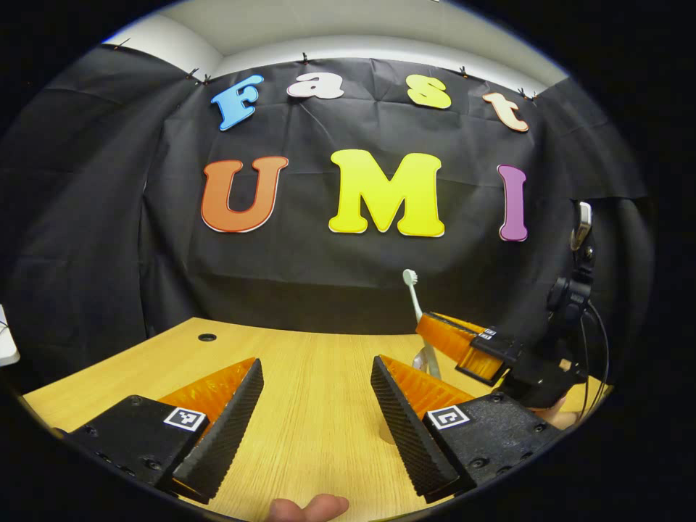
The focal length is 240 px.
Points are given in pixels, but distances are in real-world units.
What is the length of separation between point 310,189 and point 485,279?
2.095 feet

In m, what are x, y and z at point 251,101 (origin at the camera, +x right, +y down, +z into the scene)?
(-0.347, -0.718, 0.641)

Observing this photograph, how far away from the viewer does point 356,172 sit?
65.2 cm

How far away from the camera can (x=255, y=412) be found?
264mm

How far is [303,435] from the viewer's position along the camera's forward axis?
234 mm

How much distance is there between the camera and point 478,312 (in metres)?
0.672

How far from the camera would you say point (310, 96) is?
2.127 feet

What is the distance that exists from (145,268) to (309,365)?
0.596 meters

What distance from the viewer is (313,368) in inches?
17.03

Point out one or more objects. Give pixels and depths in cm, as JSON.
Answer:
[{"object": "worktop", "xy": [315, 362], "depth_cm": 45.6}]

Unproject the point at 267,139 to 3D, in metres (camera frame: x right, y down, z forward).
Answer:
(-0.256, -0.470, 0.649)

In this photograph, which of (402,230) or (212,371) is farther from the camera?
(402,230)

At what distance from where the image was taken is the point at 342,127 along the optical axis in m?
0.654

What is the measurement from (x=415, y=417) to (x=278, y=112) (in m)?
0.935

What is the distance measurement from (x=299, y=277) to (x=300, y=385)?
348 mm

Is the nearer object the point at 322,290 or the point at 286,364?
the point at 286,364

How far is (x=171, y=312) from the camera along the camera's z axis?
0.567m

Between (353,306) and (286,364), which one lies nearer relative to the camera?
(286,364)
